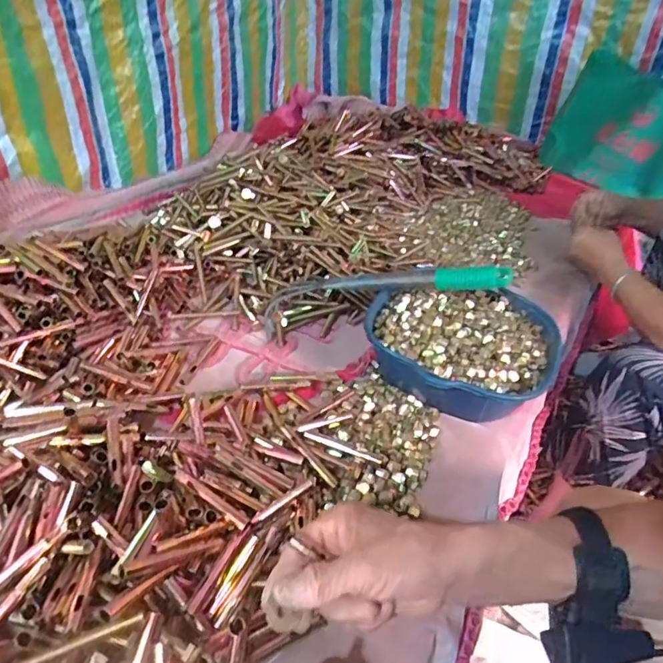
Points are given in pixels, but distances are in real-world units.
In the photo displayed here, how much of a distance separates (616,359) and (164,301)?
0.660 meters

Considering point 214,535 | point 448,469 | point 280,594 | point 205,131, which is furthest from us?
point 205,131

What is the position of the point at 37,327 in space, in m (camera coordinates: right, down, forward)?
(-0.357, -0.005, 0.611)

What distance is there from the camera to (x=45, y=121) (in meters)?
0.941

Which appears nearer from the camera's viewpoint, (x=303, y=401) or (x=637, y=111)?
(x=303, y=401)

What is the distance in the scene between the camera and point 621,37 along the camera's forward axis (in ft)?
3.973

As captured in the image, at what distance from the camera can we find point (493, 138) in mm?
1241

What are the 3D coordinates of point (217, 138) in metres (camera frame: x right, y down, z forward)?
(-0.299, -0.505, 1.318)

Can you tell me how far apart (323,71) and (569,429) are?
119.1 centimetres

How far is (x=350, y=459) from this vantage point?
520mm

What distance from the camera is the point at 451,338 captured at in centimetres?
59.6

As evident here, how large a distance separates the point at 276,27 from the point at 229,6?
0.183 meters

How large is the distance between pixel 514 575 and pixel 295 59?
4.717 ft

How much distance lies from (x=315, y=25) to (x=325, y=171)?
583 mm

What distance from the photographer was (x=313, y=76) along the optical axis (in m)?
1.467

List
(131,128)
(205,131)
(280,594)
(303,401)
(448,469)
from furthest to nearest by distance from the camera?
(205,131), (131,128), (303,401), (448,469), (280,594)

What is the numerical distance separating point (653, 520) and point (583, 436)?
16.28 inches

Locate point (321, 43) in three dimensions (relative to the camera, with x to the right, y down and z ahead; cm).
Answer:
(-2.9, -80.5, 140.7)

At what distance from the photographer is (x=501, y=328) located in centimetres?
63.0

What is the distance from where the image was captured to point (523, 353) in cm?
60.1

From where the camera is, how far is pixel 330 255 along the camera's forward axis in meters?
0.798

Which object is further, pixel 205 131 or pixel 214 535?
pixel 205 131

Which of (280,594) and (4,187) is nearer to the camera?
(280,594)
